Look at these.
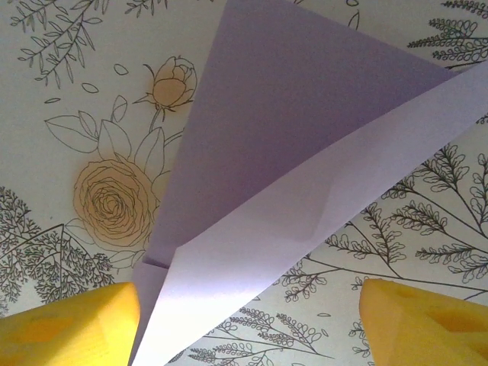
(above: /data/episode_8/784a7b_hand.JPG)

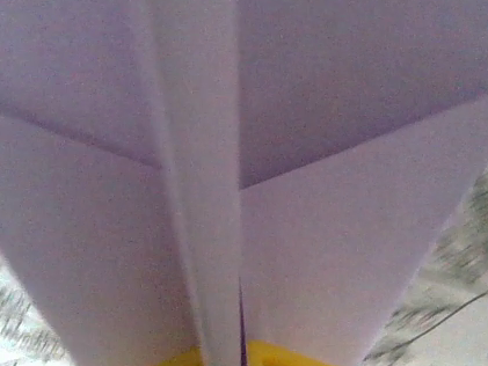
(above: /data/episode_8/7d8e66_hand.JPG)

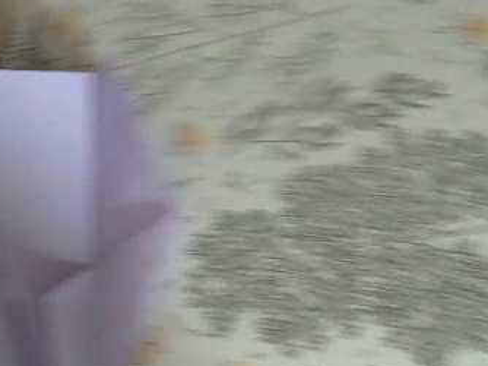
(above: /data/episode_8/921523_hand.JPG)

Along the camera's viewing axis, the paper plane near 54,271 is 28.0 cm out.
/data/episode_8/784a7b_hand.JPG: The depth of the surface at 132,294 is 8.9 cm.
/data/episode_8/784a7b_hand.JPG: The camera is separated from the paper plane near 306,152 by 10.3 cm.
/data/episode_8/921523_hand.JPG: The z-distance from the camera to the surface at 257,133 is 28.0 cm.
